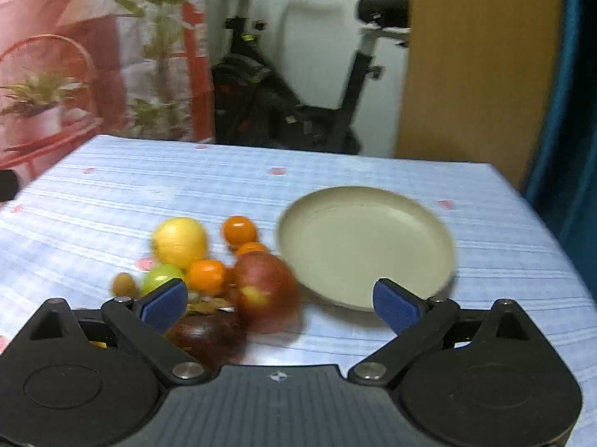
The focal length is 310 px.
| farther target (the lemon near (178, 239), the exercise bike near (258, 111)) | exercise bike |
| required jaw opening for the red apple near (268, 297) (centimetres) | 4.9 |
